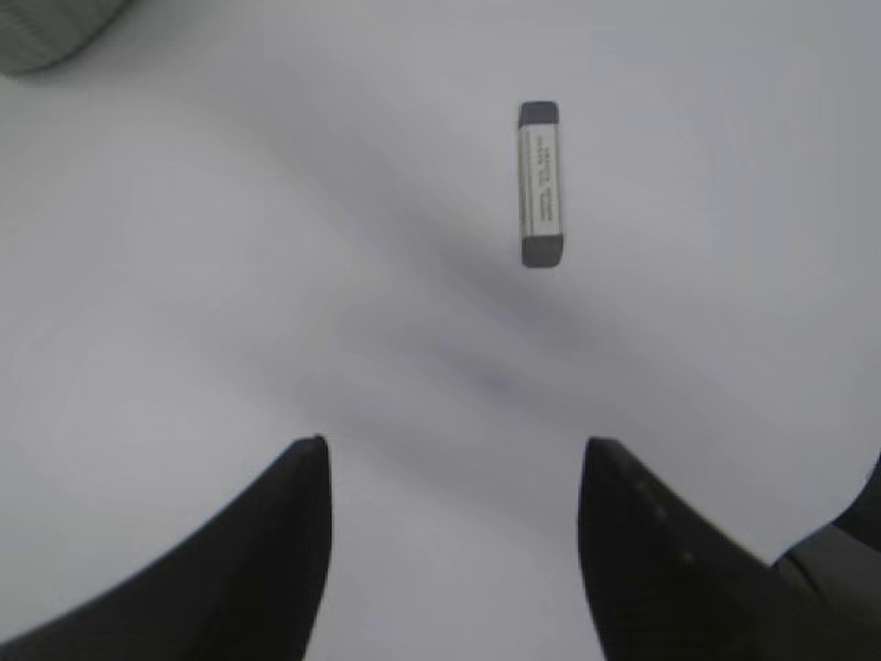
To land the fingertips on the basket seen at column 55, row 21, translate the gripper 13 cm to the left, 8 cm up and 15 cm forward.
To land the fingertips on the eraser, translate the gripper 4 cm to the right, 2 cm up and 17 cm forward.
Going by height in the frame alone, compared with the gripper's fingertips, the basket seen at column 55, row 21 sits higher.
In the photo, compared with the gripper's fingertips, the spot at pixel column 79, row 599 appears lower.
